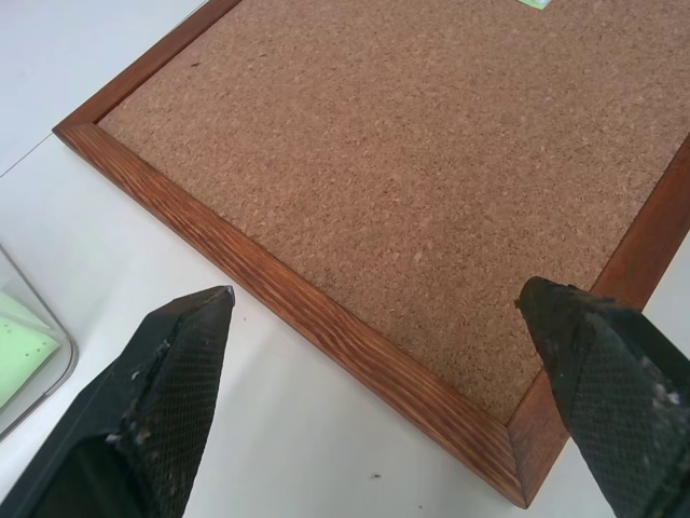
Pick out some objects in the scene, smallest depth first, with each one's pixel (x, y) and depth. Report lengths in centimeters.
clear plastic tray: [37, 355]; 18.7 cm
green sticky note: [26, 343]; 18.9 cm
wooden framed cork board: [384, 177]; 19.6 cm

